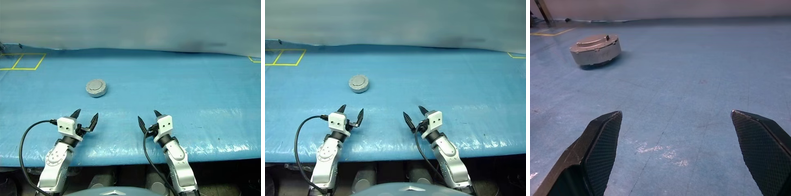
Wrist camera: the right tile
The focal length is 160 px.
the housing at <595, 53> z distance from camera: 12.2in
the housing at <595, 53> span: 3.8in
